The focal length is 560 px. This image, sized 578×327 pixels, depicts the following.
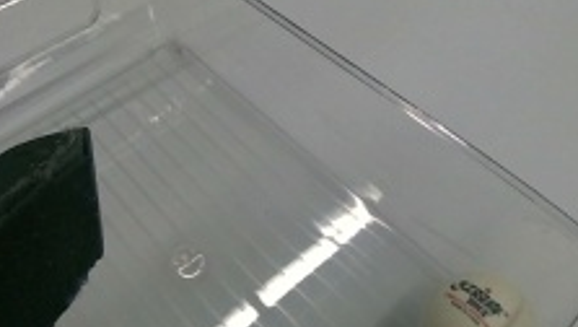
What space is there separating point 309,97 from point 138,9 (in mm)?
137

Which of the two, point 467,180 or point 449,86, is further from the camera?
point 449,86

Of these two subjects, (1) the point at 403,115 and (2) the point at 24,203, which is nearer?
(2) the point at 24,203

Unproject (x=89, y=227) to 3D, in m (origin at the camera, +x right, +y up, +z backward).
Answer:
(-0.029, -0.009, -0.086)

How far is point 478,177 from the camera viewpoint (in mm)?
273

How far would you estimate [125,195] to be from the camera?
11.06 inches

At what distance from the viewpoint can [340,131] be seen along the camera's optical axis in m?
0.296

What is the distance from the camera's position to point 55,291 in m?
0.079

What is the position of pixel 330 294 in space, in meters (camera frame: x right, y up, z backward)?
(0.018, -0.055, -0.244)

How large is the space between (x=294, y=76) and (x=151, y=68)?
84 millimetres

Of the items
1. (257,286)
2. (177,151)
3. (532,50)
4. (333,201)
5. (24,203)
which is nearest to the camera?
(24,203)

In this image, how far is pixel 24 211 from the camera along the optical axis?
0.234 feet

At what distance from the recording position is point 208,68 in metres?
0.326

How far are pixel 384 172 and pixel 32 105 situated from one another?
19.9cm

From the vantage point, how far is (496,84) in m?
0.307

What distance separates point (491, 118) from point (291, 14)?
141 millimetres

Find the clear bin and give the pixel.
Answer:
[203, 229]

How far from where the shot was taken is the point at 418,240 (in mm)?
257
